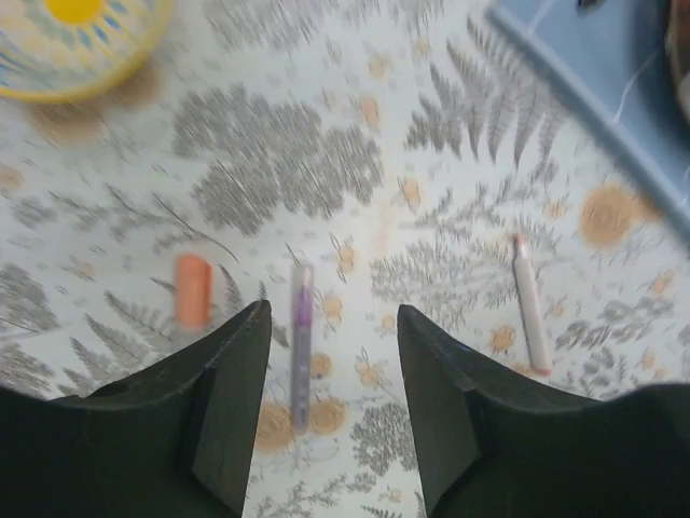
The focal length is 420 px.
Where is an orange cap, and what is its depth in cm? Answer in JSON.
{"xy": [192, 275], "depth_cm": 25.0}
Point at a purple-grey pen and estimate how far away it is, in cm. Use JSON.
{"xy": [303, 299], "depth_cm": 28.3}
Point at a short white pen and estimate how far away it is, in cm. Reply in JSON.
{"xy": [528, 291], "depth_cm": 30.6}
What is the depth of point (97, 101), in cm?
24.3
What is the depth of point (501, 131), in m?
0.28
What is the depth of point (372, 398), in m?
0.31
